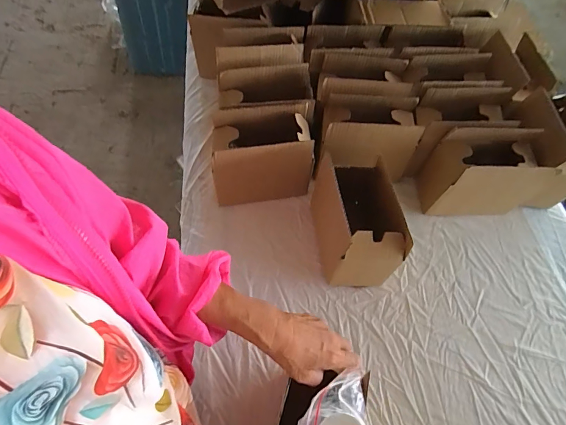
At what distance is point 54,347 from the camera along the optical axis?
7.16 inches

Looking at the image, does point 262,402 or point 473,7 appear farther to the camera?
point 473,7

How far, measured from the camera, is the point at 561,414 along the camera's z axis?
0.566m

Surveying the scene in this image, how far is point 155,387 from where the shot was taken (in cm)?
27.3

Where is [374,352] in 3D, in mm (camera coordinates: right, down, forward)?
(148, 226, 596)

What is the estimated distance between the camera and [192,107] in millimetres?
890

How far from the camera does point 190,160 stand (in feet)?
2.639

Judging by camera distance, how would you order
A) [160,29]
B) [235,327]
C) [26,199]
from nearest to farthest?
[26,199], [235,327], [160,29]

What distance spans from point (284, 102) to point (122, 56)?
173.4cm

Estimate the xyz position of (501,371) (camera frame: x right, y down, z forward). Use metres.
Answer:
(0.354, 0.257, 0.590)

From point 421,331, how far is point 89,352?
1.809ft

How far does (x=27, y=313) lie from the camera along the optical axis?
0.591 ft

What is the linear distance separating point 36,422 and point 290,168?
0.533 m

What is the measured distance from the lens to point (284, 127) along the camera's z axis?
0.677 meters

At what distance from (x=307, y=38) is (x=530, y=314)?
708mm

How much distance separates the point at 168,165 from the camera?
166.9cm

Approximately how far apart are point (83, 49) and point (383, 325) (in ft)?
7.220

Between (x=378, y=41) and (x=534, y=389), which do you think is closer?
(x=534, y=389)

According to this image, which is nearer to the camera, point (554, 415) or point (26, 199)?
point (26, 199)

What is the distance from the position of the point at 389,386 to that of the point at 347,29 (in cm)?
71.4

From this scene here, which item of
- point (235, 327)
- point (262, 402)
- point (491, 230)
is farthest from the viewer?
point (491, 230)

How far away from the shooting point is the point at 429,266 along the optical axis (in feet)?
2.240

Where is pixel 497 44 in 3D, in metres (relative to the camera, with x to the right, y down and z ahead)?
(0.482, -0.378, 0.821)
